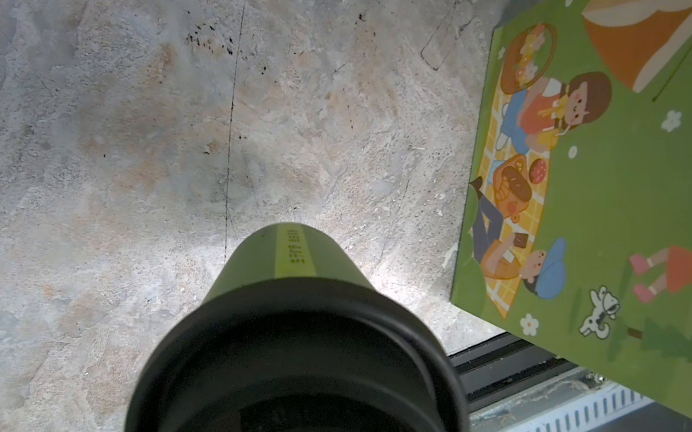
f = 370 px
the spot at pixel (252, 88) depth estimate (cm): 27.4
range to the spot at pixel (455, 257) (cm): 33.5
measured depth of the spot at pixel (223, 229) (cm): 27.1
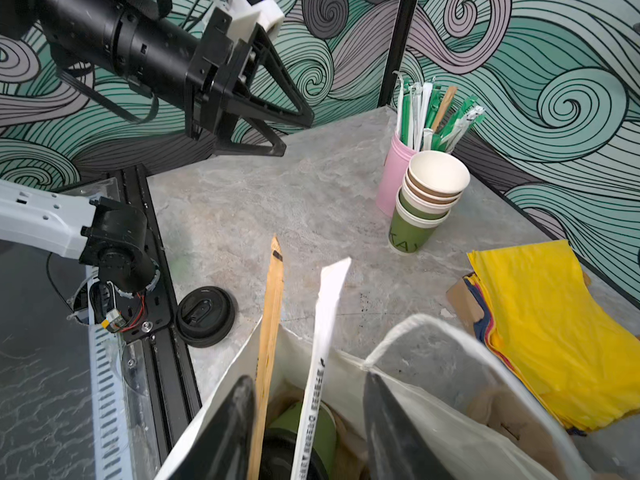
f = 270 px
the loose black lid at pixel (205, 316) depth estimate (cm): 40.5
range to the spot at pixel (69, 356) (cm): 37.7
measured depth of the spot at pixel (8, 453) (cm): 31.1
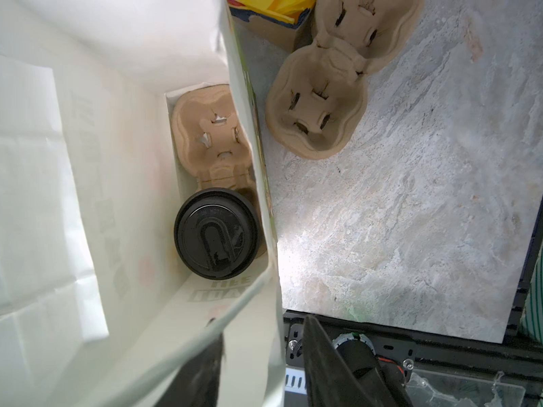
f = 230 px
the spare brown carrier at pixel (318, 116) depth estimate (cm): 31.0
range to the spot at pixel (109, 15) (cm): 11.9
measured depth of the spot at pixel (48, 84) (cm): 12.1
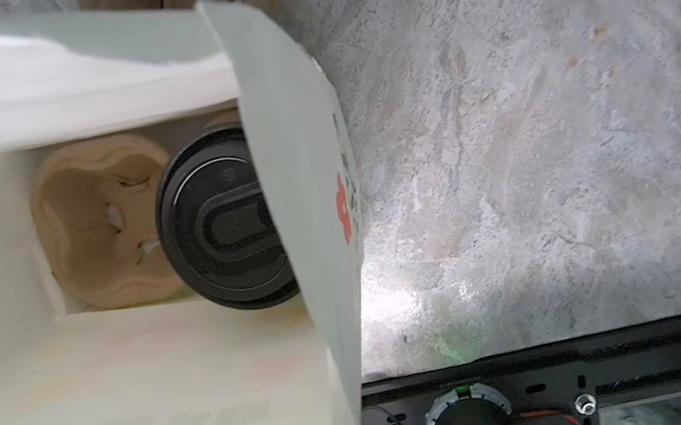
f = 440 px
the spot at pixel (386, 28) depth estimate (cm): 32.4
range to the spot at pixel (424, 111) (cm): 33.2
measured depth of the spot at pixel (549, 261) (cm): 34.7
